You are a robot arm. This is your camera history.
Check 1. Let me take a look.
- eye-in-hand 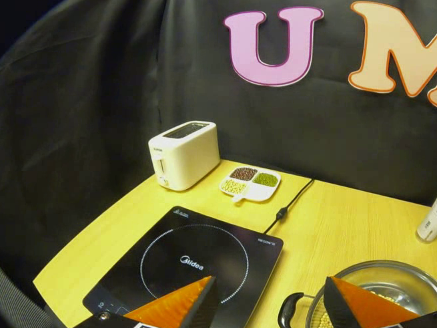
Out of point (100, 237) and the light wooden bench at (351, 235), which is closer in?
The light wooden bench at (351, 235).
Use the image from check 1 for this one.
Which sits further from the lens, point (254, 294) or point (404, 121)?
Point (404, 121).
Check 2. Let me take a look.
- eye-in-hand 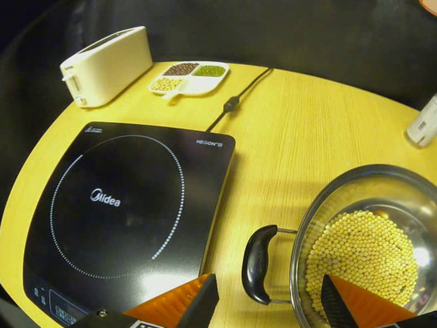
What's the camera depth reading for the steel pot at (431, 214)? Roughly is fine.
Approx. 17 cm.
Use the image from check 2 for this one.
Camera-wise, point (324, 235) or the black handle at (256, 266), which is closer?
The black handle at (256, 266).
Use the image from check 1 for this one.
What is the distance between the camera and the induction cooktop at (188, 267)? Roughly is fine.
Approx. 33 cm.
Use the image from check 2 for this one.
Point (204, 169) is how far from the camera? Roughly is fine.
Approx. 25 cm.
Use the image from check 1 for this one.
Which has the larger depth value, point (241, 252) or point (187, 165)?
Point (187, 165).
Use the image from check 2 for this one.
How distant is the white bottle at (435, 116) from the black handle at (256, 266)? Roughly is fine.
Approx. 41 cm.
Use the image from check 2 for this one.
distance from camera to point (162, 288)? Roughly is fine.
Approx. 17 cm.
